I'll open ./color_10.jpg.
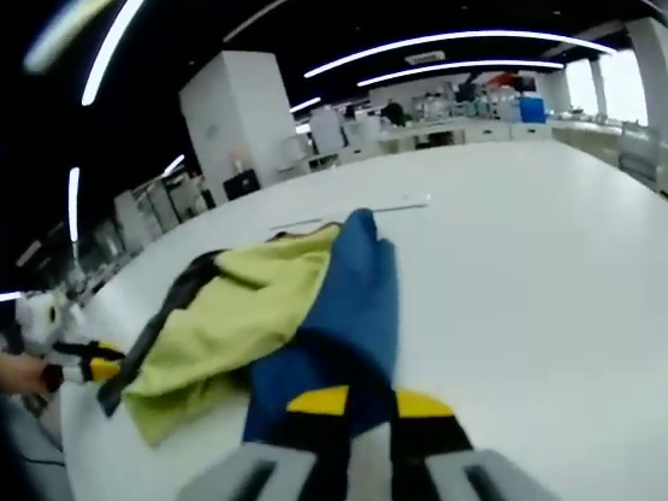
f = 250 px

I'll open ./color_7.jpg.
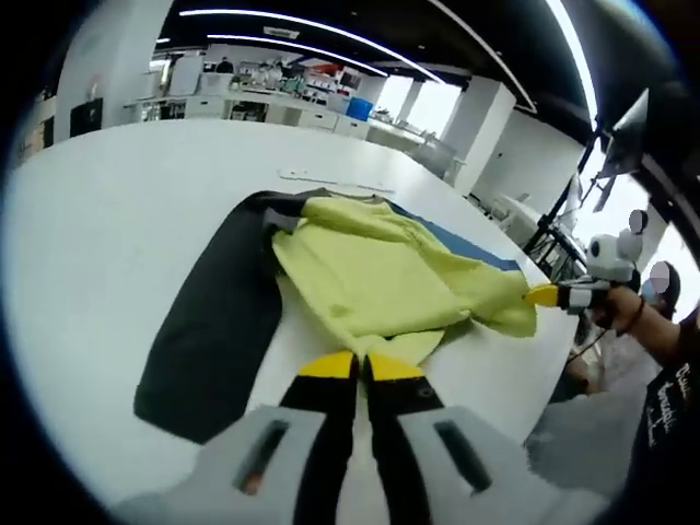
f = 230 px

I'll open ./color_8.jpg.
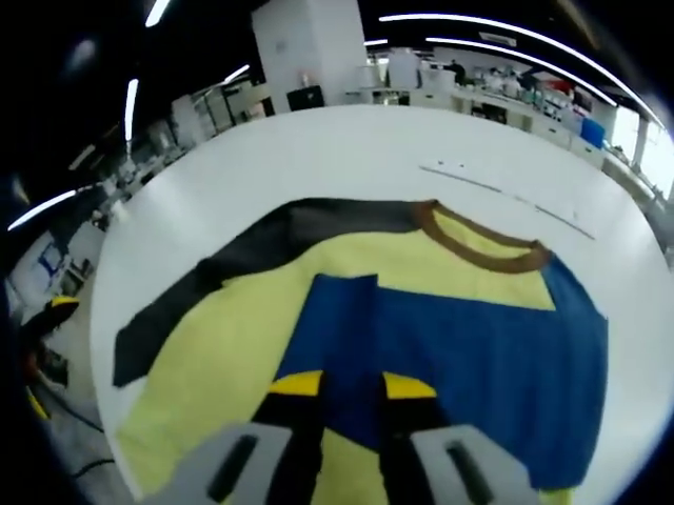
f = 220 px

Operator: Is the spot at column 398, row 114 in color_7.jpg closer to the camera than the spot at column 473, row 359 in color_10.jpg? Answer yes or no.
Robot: no
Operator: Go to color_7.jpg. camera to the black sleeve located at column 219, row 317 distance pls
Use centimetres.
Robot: 17.6 cm
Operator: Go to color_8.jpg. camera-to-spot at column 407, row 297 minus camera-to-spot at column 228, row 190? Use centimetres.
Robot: -20.7 cm
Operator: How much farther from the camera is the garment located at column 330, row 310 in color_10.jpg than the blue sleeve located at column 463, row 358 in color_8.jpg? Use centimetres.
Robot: 3.6 cm
